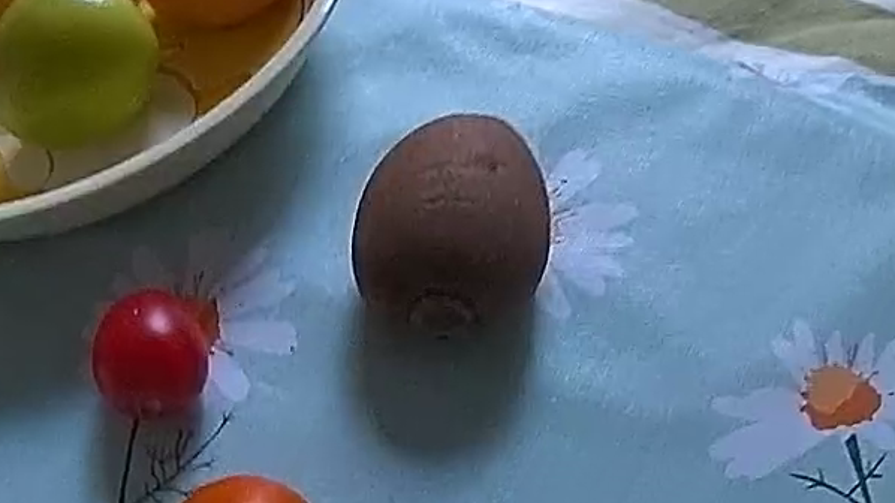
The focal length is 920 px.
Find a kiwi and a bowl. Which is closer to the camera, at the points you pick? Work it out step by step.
Kiwi: at (454, 220), depth: about 21.5 cm
Bowl: at (232, 119), depth: about 24.8 cm
Depths: 21.5 < 24.8
Closer: kiwi
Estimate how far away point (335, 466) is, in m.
0.221
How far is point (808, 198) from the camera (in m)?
0.257
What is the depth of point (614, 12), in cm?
57.2
